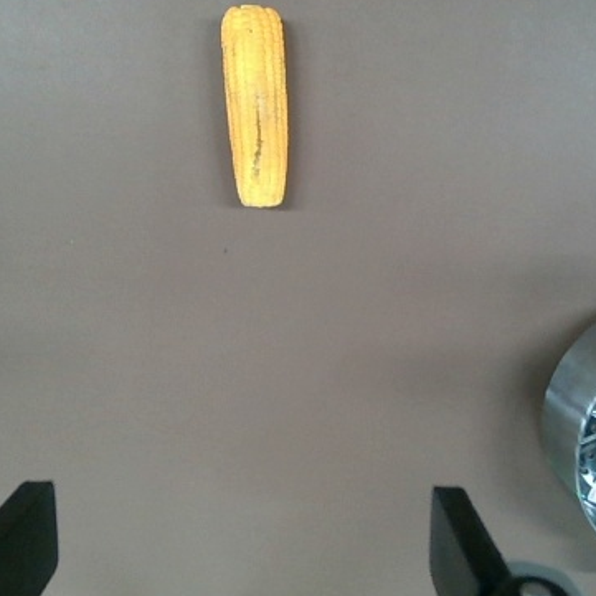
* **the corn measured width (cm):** 4.6
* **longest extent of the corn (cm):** 15.3
